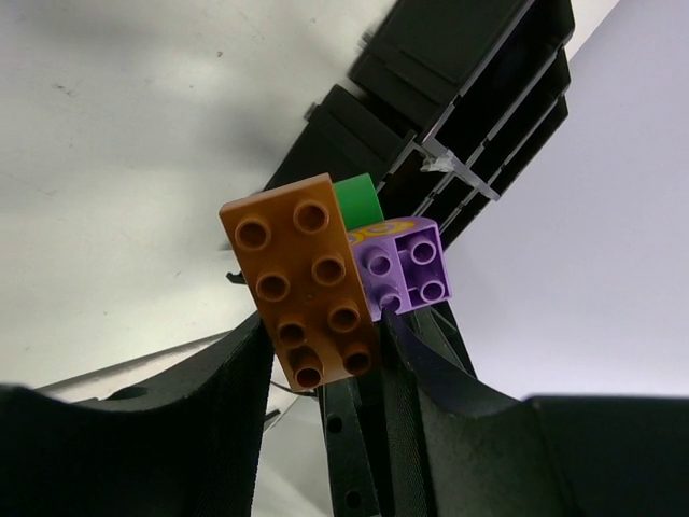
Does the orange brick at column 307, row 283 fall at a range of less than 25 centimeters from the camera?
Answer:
yes
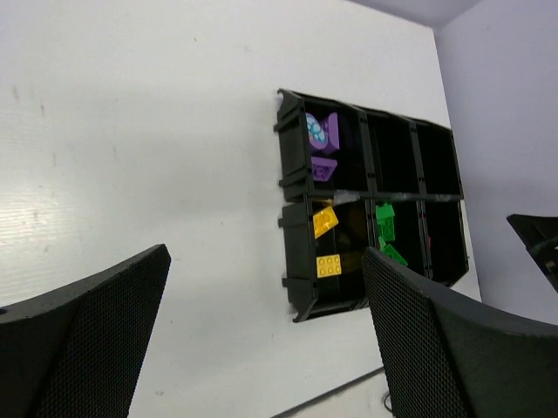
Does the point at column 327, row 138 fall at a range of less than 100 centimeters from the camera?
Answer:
yes
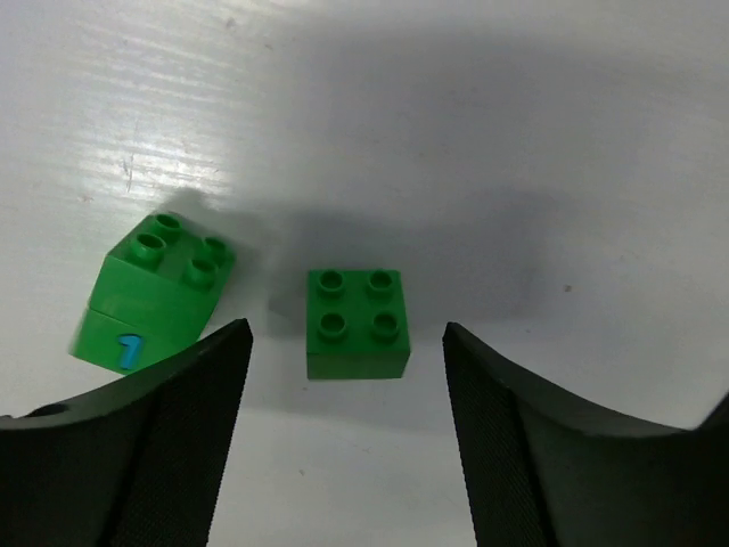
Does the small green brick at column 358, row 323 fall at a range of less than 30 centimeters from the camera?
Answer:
yes
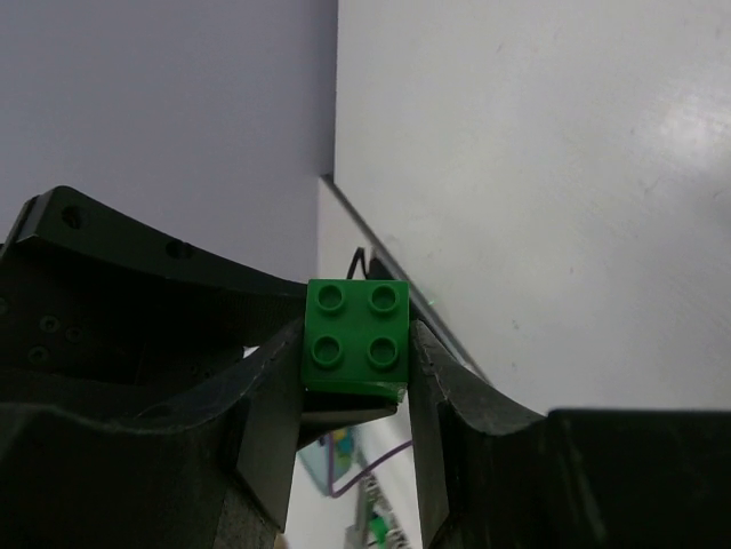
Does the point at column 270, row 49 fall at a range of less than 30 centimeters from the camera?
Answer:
no
